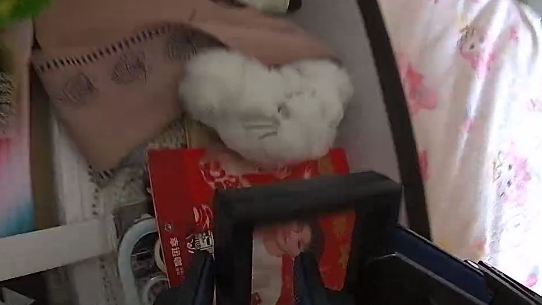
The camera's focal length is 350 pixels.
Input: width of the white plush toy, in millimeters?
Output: about 46 mm
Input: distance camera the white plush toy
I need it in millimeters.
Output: about 161 mm
